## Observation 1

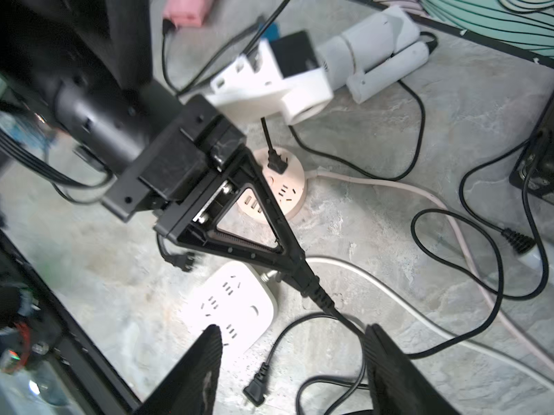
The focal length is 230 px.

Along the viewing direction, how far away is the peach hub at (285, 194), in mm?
332
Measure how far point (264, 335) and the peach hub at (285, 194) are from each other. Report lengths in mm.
182
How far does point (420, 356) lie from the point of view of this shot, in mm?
279
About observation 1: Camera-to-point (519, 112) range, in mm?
329
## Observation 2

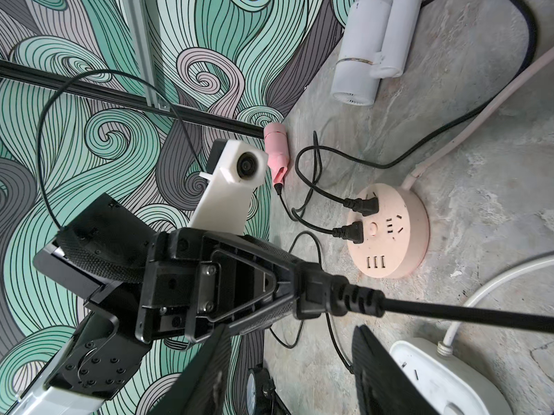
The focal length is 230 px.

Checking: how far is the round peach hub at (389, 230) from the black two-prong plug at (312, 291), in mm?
183
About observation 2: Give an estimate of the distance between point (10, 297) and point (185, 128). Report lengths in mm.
574
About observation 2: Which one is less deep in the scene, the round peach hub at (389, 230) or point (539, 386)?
point (539, 386)
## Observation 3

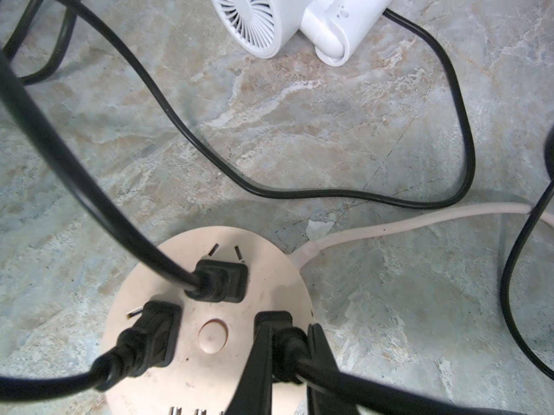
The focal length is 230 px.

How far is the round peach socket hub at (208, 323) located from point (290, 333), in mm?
54
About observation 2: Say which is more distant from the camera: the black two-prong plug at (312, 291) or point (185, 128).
point (185, 128)
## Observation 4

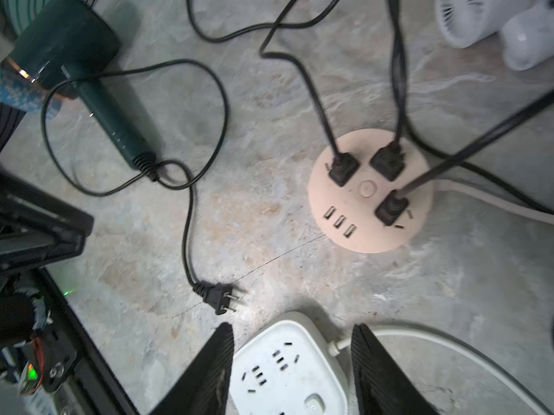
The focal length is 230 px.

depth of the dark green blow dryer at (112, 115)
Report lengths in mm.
307
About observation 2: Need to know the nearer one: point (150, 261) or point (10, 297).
point (150, 261)
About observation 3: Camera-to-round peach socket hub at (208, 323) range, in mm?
122
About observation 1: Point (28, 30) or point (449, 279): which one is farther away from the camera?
point (449, 279)
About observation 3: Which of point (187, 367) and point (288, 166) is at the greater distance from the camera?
point (288, 166)
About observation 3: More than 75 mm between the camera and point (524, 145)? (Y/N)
Y.
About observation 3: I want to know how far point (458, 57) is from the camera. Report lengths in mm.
196
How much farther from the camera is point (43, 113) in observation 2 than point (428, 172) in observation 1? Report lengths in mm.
109
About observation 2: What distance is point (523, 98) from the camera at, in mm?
180
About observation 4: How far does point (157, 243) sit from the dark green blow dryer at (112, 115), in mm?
163
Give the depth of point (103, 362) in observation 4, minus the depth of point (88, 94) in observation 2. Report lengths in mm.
-353
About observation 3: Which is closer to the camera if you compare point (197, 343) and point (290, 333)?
point (290, 333)
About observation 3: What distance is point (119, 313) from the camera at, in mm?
125
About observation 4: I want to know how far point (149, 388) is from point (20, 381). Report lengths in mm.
182
